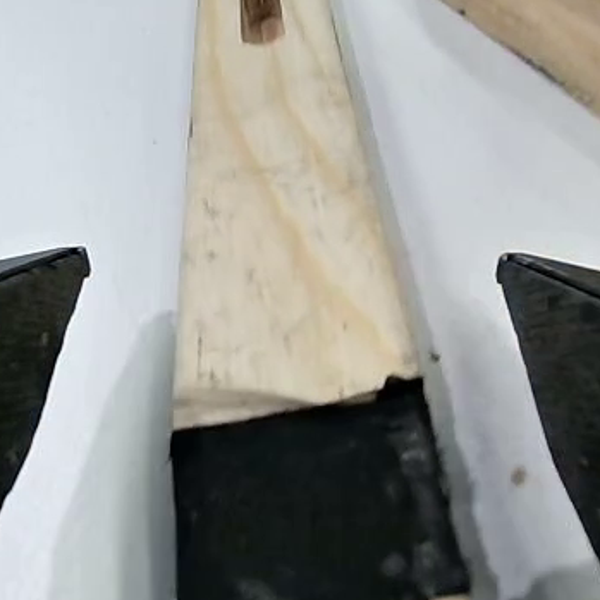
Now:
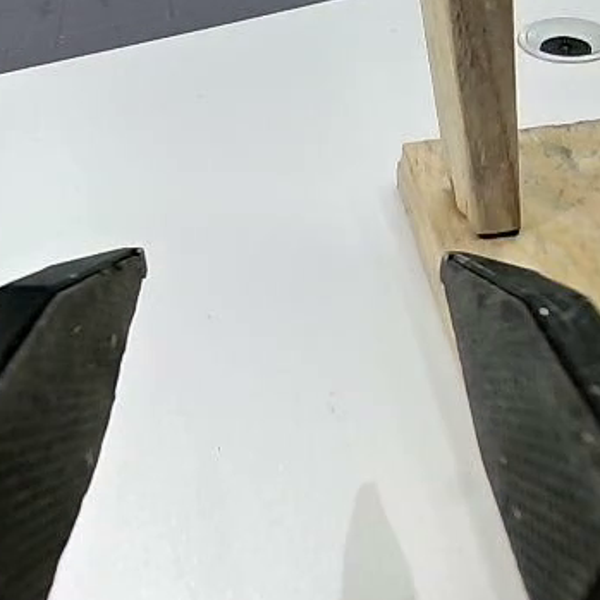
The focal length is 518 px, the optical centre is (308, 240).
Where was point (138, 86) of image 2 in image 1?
out of view
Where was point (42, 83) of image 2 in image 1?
out of view
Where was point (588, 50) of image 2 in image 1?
out of view
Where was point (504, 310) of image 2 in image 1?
on the gripper
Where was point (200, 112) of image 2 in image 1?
out of view
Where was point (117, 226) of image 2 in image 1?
out of view
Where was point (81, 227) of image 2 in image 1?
out of view
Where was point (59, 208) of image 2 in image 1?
out of view
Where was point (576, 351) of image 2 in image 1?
on the gripper
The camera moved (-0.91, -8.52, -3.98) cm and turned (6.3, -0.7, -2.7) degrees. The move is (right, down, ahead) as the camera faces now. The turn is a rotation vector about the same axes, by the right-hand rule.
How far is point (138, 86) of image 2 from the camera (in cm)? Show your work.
In image 1: out of view, so can't triangulate
Estimated depth ≈ 35.8 cm
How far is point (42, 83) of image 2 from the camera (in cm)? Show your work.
In image 1: out of view, so can't triangulate
Estimated depth ≈ 37.6 cm
